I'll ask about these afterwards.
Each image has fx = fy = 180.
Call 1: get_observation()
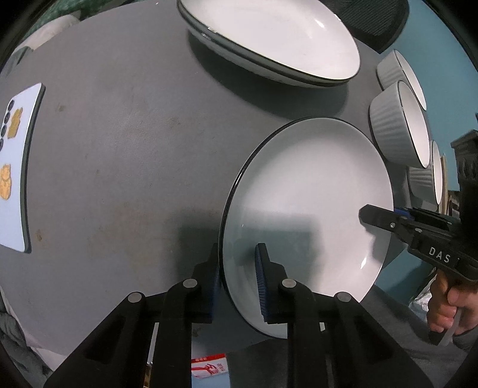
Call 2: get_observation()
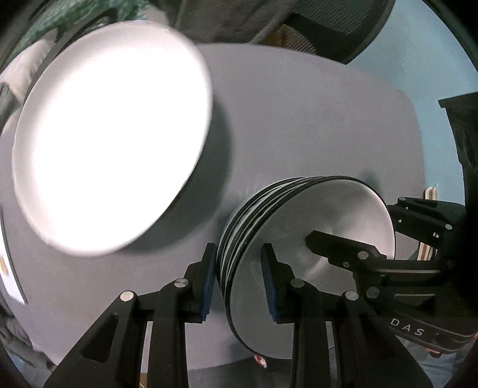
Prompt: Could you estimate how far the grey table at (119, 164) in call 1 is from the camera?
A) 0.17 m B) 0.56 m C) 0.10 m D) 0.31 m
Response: C)

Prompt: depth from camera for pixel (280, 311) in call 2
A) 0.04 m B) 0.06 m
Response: B)

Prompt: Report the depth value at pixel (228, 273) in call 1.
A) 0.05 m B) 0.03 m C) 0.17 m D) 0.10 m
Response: D)

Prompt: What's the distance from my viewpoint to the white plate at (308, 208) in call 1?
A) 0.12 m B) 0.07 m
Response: A)

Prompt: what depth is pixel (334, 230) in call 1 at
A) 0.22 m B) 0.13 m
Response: B)

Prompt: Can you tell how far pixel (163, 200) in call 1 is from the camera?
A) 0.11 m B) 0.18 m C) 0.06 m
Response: A)

